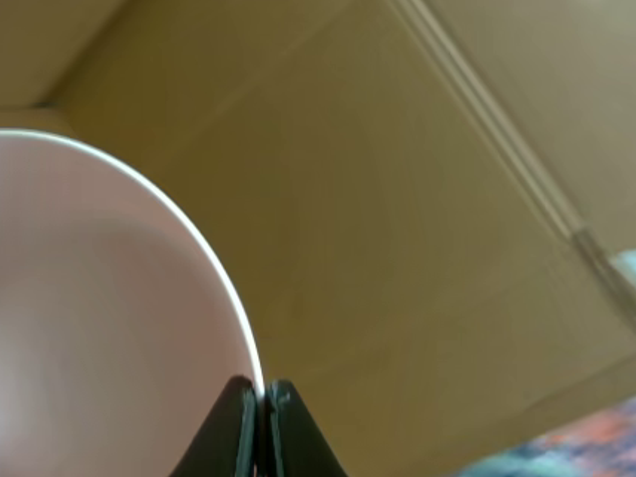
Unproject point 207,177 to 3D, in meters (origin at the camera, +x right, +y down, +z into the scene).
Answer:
(-0.152, -0.084, 0.648)

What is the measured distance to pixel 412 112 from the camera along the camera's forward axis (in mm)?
587

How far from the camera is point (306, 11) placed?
576 mm

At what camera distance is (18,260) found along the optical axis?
0.11 metres

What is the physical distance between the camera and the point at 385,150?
1.976 feet

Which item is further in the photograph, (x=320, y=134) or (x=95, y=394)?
(x=320, y=134)

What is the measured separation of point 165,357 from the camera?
0.12m

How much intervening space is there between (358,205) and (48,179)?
1.735ft

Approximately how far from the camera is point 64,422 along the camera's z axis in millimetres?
116

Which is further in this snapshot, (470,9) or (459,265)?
(459,265)

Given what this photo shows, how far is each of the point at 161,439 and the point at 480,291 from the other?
562 millimetres

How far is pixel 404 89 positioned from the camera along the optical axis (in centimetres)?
58.2

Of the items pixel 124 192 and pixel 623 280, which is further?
pixel 623 280

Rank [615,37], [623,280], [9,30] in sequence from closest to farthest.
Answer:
[9,30] → [615,37] → [623,280]

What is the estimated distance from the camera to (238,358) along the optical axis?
0.12 metres

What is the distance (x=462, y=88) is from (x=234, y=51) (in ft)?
0.92

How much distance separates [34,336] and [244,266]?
555mm

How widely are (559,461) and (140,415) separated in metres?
0.69

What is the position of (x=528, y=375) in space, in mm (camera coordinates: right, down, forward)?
(261, 171, 642)

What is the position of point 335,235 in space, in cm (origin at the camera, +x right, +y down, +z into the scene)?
(2.0, -0.4, 63.9)

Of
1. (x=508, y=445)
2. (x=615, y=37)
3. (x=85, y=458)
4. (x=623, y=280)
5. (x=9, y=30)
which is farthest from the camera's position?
(x=508, y=445)

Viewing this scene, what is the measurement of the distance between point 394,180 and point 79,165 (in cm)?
52.6

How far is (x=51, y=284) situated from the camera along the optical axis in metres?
0.12
